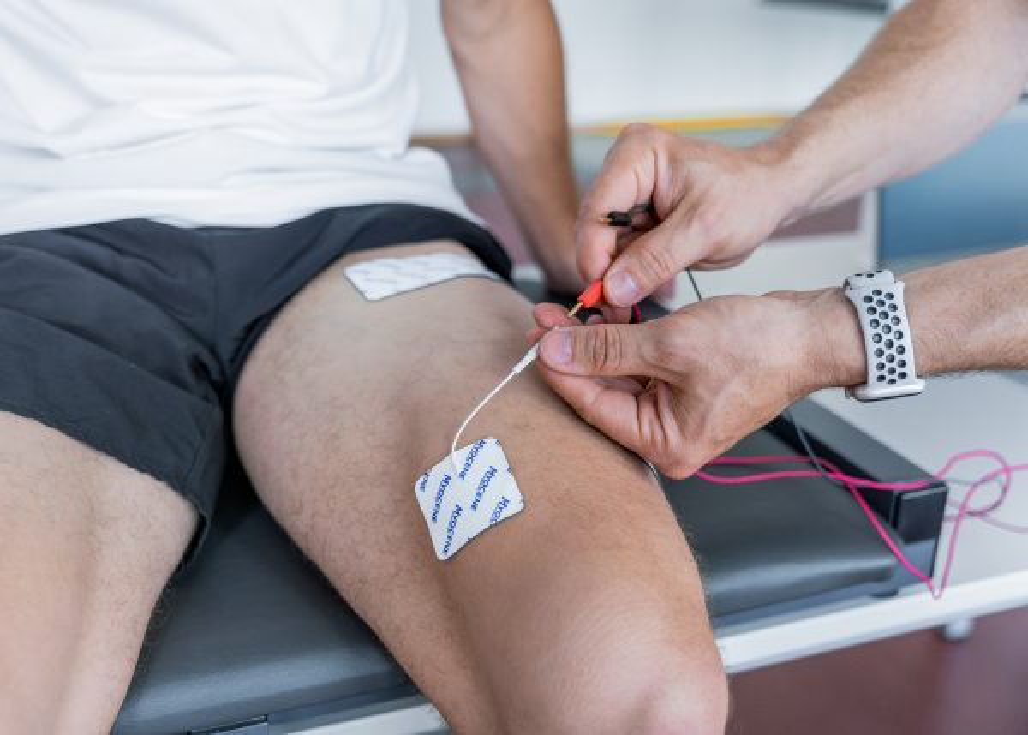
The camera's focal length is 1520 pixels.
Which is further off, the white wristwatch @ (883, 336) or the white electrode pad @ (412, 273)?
white electrode pad

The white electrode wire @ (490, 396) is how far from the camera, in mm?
801

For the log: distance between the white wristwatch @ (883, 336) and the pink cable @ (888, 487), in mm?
150

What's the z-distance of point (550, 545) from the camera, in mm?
729

